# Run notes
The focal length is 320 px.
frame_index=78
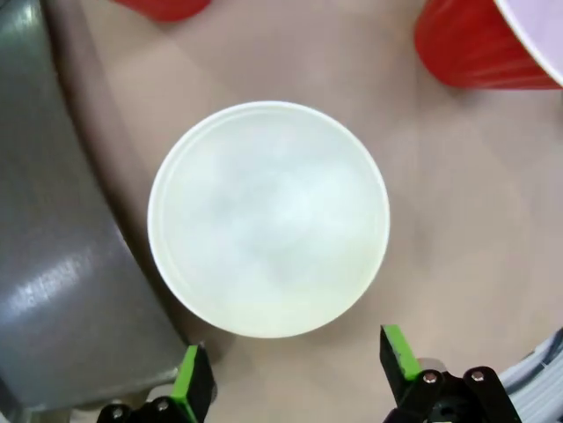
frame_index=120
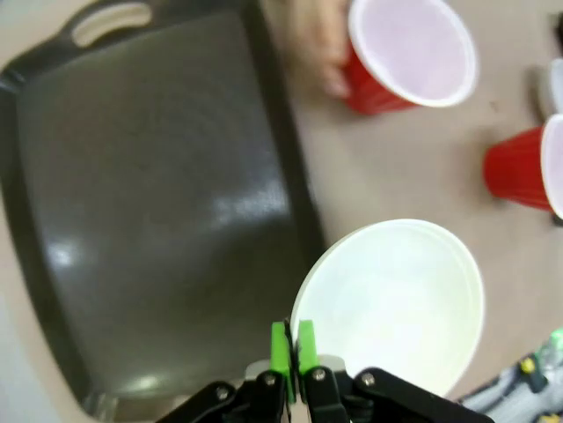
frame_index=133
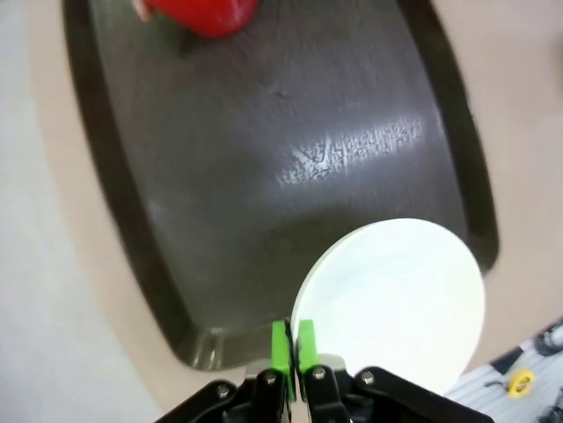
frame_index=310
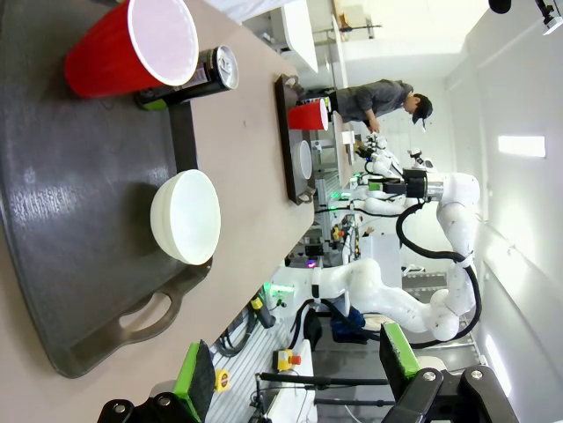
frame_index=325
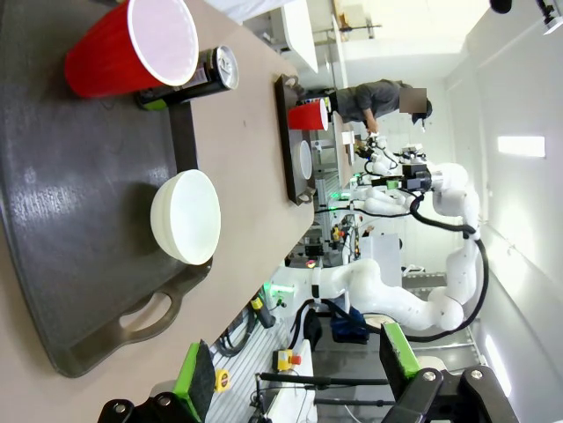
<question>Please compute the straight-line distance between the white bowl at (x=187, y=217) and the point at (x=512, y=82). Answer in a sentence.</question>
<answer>The actual distance between the white bowl at (x=187, y=217) and the point at (x=512, y=82) is close to 3.651 m.</answer>
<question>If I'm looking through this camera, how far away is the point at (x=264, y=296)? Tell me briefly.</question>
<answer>The point at (x=264, y=296) sits 1.047 m from the camera.</answer>
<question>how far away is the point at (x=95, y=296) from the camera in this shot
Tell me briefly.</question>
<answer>The point at (x=95, y=296) sits 0.286 m from the camera.</answer>
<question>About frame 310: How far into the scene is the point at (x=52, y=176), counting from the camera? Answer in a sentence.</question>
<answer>The distance between the lens and the point at (x=52, y=176) is 0.241 m.</answer>
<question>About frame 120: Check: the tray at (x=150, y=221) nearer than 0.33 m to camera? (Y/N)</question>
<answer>Y</answer>
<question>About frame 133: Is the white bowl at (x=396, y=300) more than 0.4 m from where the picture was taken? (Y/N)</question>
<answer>N</answer>
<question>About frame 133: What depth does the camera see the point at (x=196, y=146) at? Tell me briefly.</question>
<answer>The point at (x=196, y=146) sits 0.217 m from the camera.</answer>
